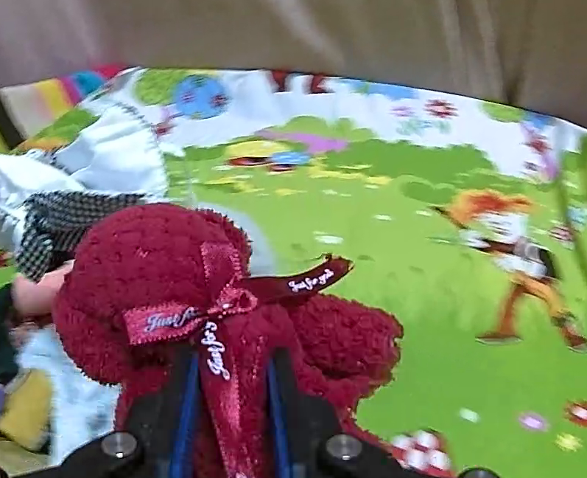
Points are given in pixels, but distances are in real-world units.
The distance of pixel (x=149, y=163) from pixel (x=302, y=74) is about 0.560m.
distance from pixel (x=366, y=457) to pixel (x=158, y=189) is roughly 0.162m
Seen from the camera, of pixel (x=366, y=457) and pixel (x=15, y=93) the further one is pixel (x=15, y=93).
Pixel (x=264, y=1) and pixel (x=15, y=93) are 0.394m apart.
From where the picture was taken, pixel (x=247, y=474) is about 0.090m away.
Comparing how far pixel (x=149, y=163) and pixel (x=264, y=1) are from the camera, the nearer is pixel (x=149, y=163).
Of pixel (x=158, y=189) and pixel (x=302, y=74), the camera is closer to pixel (x=158, y=189).
